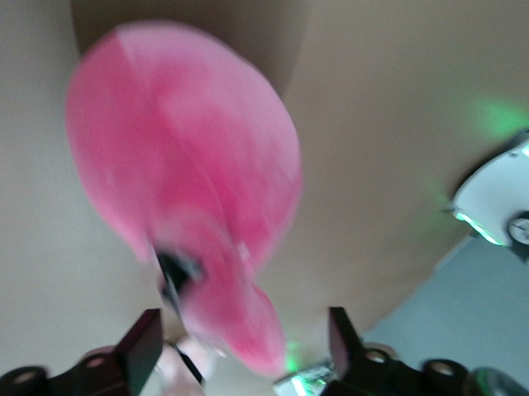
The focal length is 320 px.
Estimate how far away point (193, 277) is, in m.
0.168
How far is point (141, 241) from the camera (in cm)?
18.4
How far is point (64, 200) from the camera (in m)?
0.299
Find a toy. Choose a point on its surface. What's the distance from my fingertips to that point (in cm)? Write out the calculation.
Where the fingertips would meet: pixel (245, 315), depth ≈ 16.4 cm
Toy: pixel (186, 190), depth ≈ 17.7 cm
Forward = object depth - fingertip depth = 17.7 - 16.4 = 1.3 cm
Right of the fingertips ≈ -3.4 cm
Down from the fingertips ≈ -6.5 cm
Distance = √(forward² + right² + down²) = √(1.3² + (-3.4)² + (-6.5)²) = 7.4 cm
